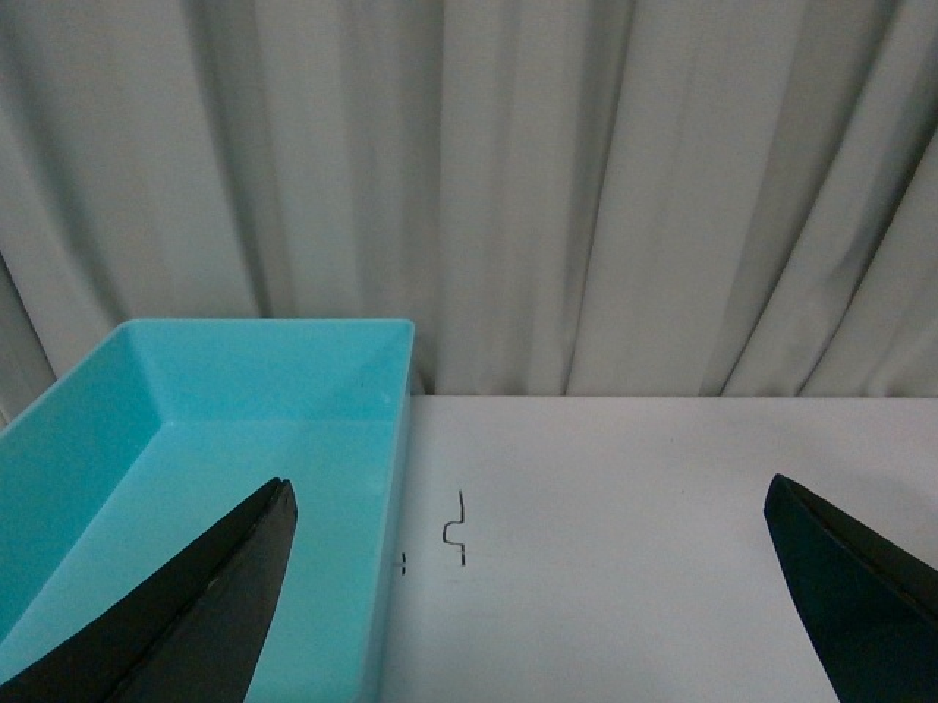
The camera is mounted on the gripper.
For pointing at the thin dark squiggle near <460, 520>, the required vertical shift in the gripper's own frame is down.
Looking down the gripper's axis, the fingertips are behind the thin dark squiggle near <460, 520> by 235 mm.
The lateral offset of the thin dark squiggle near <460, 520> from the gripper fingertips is 14 mm left.
